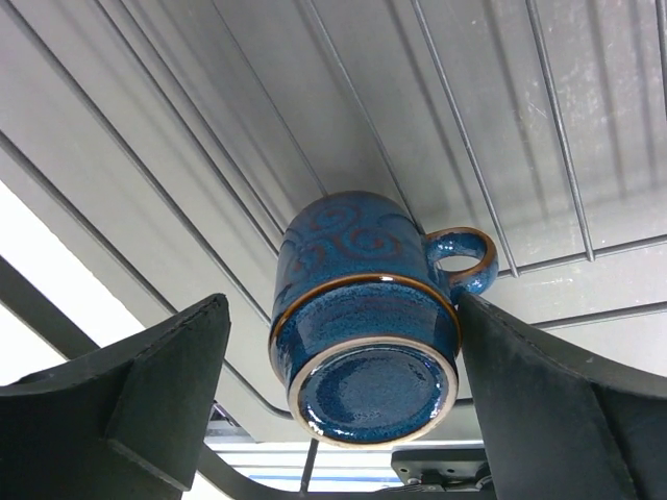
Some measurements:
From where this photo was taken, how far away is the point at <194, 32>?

The z-distance from the camera to the point at <194, 32> is 16.4 cm.

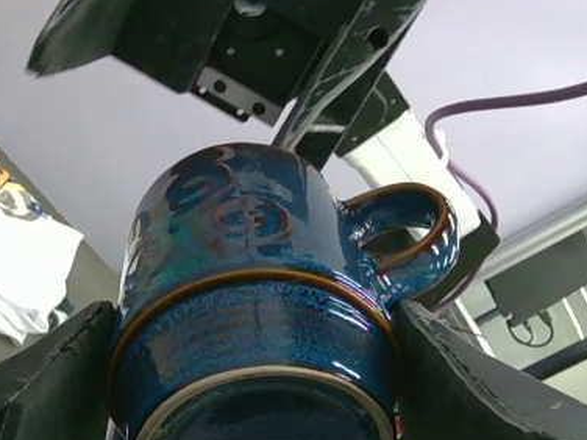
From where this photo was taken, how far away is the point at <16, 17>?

The z-distance from the camera to the point at <16, 17> is 76.3 cm.

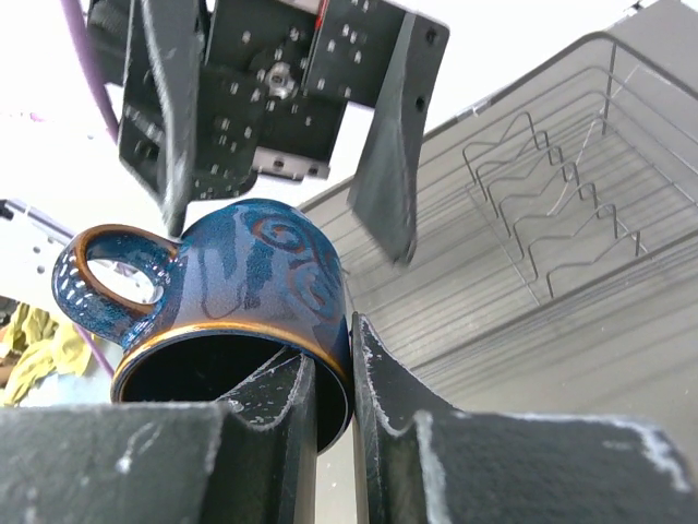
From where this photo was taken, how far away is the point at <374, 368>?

The z-distance from the camera to the point at <374, 368> is 9.5 cm.

